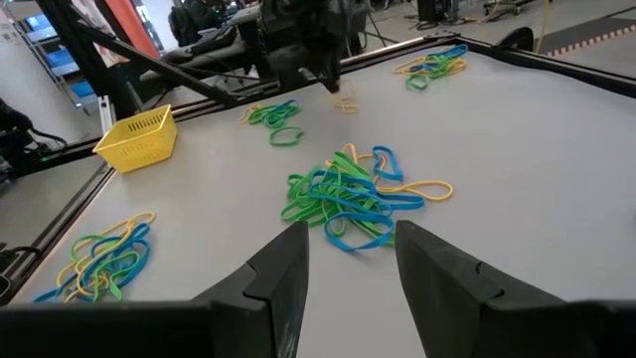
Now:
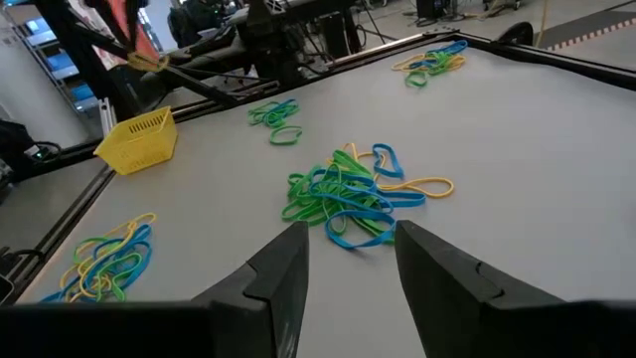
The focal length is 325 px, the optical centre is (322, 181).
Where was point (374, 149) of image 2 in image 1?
[374, 151]
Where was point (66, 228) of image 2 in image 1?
[63, 225]
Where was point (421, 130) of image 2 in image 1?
[421, 133]
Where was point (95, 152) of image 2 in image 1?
[94, 150]
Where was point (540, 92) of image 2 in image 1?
[539, 98]
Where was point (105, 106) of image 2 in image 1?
[105, 104]
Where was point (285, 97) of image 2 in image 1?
[286, 98]
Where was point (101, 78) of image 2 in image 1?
[102, 75]
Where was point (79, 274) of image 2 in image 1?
[76, 272]
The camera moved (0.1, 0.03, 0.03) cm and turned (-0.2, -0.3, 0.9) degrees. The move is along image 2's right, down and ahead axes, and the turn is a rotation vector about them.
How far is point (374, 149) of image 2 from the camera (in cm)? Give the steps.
In image 1: (374, 151)
Lens distortion: small
Without the rotation = (374, 151) rotated by (0.2, 0.3, -0.9) degrees = (375, 149)
Disparity in x = 375 - 374 = 1 px, too small to triangulate
Estimated depth: about 39.3 cm
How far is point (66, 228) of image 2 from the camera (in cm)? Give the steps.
In image 1: (63, 225)
Lens distortion: small
Without the rotation = (63, 225) rotated by (0.2, 0.3, -0.9) degrees = (67, 228)
Disparity in x = 67 - 66 = 1 px, too small to triangulate
Estimated depth: about 44.3 cm
